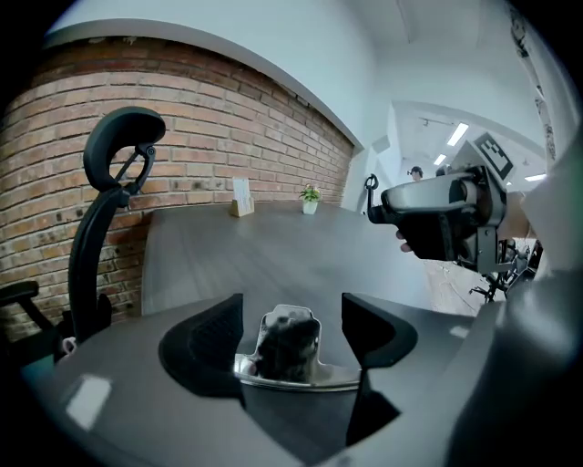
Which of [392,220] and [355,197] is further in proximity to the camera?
[355,197]

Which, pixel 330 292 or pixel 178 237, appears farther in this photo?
pixel 178 237

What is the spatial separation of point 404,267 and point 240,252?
0.425 metres

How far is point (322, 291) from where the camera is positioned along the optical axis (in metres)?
0.212

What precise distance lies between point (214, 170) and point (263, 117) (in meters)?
0.369

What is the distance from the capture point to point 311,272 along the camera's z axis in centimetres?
25.8

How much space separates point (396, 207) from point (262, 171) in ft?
2.366

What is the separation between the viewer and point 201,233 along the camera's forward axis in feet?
1.031

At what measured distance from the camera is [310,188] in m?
0.640

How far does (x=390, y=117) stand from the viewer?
41.86 inches

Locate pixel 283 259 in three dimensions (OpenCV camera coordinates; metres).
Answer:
(-0.020, 0.060, 0.283)

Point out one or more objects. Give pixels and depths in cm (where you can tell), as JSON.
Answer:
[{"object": "brick wall", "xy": [229, 138], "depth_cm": 50.8}, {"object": "black office chair", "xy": [110, 211]}]

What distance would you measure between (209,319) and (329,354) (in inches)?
5.21

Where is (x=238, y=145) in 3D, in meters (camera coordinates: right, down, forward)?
(-0.256, -0.396, 0.552)

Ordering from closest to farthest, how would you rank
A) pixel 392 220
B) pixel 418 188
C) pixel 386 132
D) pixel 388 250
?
pixel 418 188, pixel 392 220, pixel 388 250, pixel 386 132

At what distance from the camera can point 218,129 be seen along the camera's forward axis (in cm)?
45.9

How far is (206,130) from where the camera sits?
428 millimetres

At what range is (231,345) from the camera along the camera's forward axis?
0.078 metres
